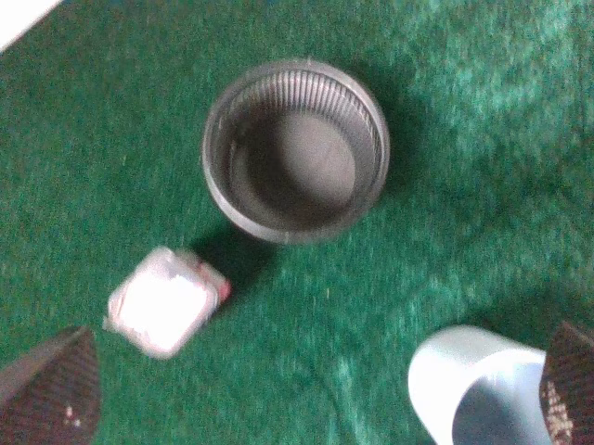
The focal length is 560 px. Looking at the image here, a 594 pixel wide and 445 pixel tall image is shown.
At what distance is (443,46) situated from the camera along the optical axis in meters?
0.362

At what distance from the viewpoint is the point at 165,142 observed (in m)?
0.352

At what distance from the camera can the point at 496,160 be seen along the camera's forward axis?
1.190 feet

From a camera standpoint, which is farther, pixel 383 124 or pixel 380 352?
pixel 380 352

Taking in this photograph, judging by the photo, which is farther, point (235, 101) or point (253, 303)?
point (253, 303)

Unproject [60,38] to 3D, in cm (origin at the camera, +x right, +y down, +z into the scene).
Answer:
(-14.9, -11.6, 35.0)

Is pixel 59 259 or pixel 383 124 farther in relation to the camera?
pixel 59 259

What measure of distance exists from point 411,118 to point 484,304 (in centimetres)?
12.8

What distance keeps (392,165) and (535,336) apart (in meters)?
0.143

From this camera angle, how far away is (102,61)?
0.351 m

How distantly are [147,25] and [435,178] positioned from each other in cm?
20.5

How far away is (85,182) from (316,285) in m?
0.157

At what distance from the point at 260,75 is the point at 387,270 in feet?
0.507

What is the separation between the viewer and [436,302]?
359 millimetres

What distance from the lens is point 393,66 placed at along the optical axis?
0.360 metres

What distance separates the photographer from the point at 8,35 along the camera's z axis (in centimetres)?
34.9

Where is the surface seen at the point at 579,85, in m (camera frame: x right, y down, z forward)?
(0.179, -0.091, 0.367)

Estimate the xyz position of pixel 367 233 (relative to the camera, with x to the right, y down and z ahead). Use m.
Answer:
(0.041, 0.005, 0.357)

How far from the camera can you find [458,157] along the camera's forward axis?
0.361 m

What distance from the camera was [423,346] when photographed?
13.75 inches

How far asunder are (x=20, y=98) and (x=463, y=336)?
0.302m
